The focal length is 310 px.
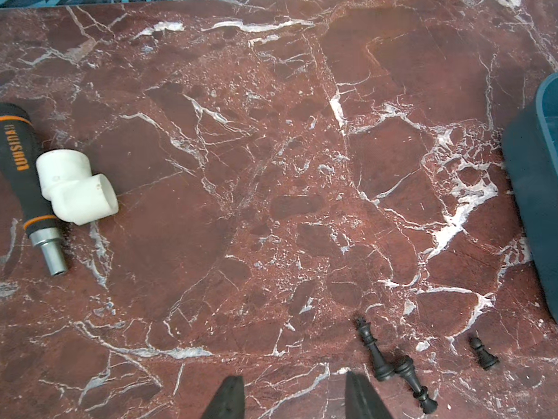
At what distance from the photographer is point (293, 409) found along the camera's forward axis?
0.244 meters

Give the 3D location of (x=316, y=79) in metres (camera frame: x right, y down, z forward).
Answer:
(0.044, -0.137, 0.344)

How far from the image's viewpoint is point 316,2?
379mm

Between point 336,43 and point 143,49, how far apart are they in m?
0.218

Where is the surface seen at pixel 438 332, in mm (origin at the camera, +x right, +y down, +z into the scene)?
(143, 103, 265)

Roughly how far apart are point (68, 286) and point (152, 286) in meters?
0.069

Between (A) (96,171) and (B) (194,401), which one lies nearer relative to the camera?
(B) (194,401)

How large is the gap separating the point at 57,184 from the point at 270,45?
0.827ft

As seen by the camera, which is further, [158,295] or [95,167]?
[95,167]

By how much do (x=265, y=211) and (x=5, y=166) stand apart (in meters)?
0.221

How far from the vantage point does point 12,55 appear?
0.338m

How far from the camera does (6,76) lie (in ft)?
1.082

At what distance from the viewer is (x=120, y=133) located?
314mm

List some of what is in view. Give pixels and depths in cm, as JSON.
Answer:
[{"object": "white pipe elbow", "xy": [75, 187], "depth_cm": 26.0}, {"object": "black pawn", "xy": [484, 354], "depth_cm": 25.3}]

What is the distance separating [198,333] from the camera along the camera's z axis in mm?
260

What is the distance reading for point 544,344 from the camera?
26.5cm

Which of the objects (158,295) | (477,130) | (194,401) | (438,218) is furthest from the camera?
(477,130)

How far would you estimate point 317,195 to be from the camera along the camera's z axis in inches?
11.86
